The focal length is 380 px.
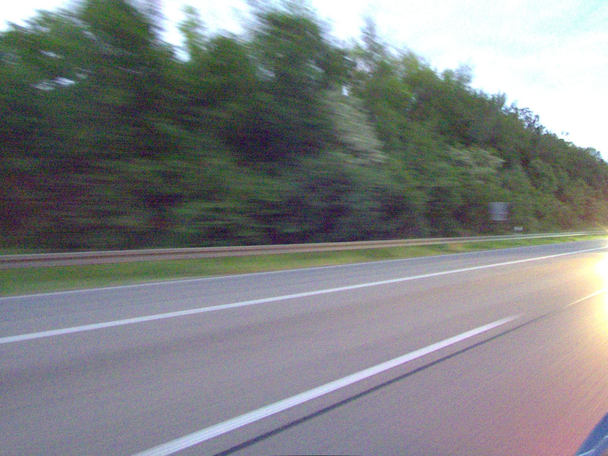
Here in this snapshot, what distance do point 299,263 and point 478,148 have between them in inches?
1559

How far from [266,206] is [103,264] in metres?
15.1

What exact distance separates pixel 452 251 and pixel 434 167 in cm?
2062

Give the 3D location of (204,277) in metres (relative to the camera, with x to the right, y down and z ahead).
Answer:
(-2.79, 1.35, 10.72)

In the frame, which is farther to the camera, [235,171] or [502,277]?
[235,171]

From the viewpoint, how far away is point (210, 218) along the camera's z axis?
24.3 metres

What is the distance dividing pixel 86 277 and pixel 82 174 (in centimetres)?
1652

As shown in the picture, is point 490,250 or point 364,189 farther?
point 364,189

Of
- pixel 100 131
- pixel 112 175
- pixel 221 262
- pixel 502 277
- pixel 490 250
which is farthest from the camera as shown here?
pixel 112 175

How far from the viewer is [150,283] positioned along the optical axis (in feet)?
32.3

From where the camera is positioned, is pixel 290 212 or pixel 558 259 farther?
pixel 290 212

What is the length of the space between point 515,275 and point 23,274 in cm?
1281

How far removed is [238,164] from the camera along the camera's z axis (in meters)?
28.4

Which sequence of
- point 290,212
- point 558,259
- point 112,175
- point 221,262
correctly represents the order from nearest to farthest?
point 221,262, point 558,259, point 112,175, point 290,212

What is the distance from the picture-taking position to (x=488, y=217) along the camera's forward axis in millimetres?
46692

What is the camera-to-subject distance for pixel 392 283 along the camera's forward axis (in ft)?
31.2

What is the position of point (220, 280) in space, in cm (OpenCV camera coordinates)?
(-226, 137, 1036)

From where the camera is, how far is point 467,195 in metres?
41.3

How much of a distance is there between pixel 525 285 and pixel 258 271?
7.54 m

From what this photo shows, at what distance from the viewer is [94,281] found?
9.66 meters

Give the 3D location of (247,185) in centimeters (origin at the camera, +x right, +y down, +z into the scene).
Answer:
(-344, -249, 2317)

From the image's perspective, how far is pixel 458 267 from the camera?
13.0 m

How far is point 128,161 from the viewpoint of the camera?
937 inches
